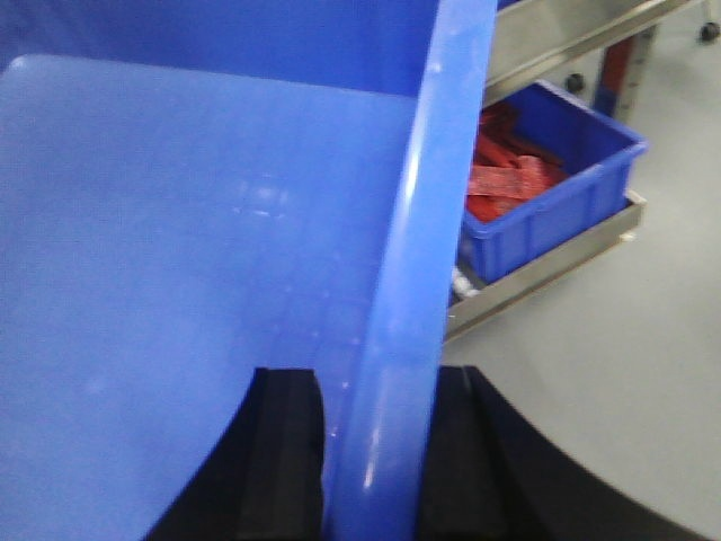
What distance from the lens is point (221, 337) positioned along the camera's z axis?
10.83 inches

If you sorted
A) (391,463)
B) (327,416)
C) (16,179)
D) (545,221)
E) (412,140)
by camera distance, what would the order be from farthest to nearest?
(545,221) > (16,179) > (327,416) > (412,140) > (391,463)

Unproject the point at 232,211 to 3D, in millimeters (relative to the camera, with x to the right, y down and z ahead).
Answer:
(-72, -22, 313)

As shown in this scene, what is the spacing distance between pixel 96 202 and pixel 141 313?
80 mm

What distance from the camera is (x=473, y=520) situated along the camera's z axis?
3.10 inches

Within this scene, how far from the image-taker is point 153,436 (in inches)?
10.23

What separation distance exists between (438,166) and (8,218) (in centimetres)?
28.0

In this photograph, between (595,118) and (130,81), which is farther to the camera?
(595,118)

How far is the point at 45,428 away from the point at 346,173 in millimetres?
198

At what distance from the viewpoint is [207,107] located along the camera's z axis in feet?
1.141

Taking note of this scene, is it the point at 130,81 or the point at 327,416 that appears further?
the point at 130,81

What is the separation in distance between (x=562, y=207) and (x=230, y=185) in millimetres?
826

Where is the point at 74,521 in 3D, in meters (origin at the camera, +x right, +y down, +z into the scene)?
(-0.125, 0.118, 0.245)

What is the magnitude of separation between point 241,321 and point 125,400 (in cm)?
6.5

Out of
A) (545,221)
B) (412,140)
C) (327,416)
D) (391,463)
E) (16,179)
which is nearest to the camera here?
(391,463)

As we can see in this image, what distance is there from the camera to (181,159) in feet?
1.078

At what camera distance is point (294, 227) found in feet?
1.008

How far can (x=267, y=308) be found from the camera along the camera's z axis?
28.3 centimetres

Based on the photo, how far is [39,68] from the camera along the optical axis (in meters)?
0.371

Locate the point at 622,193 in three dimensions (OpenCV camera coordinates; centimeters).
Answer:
(48.8, -10.7, 105.4)

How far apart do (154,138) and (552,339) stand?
854mm

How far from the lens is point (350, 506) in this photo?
9.7 centimetres
